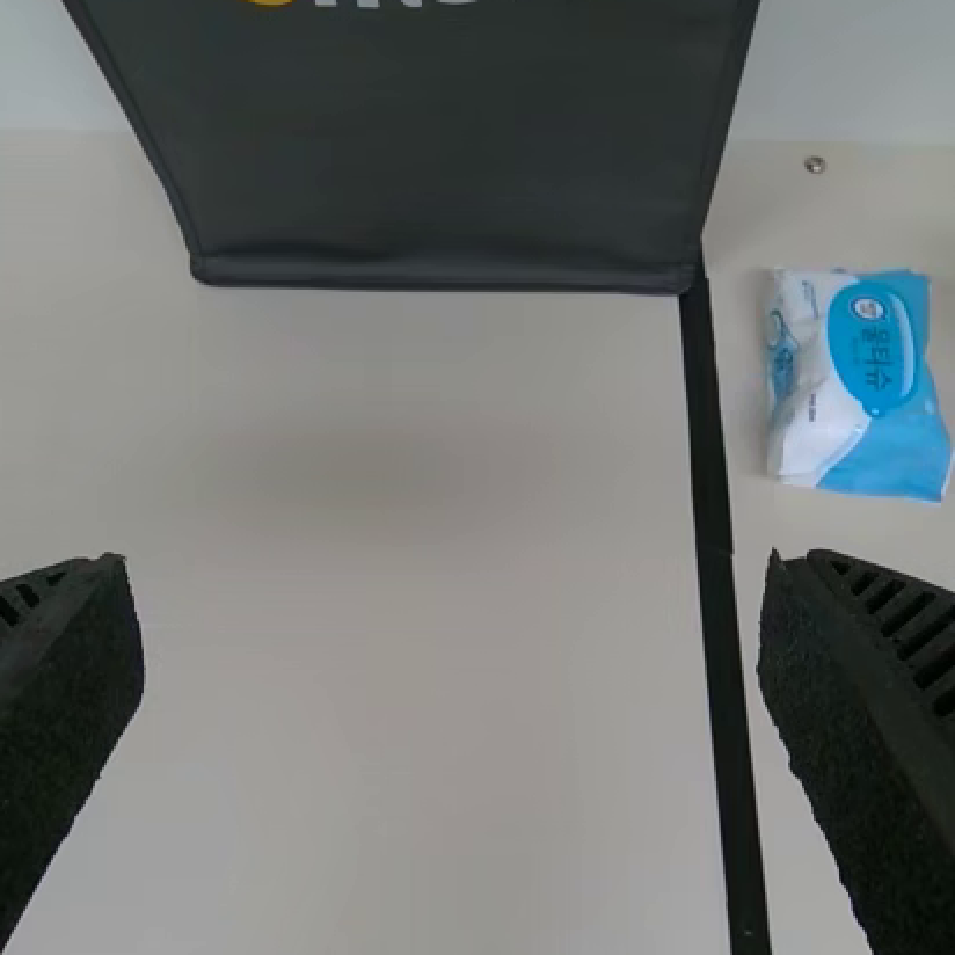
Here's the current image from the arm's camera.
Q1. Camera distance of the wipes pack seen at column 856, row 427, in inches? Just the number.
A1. 17.6

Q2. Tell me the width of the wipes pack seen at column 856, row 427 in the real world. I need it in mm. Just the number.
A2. 82

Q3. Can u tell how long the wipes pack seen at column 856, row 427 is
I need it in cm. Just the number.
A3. 11.8

